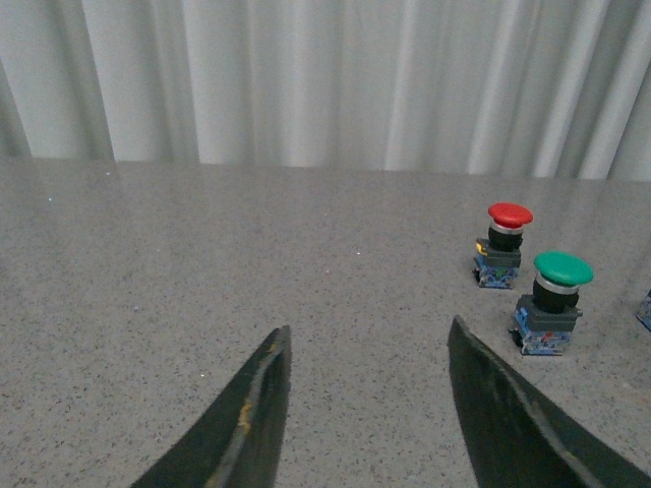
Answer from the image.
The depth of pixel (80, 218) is 50.8 centimeters.
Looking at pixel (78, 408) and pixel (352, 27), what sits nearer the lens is pixel (78, 408).
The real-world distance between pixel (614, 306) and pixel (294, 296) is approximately 29.7 centimeters.
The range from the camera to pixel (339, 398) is 27.3 centimeters.
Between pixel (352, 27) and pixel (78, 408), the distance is 60.7 centimeters.
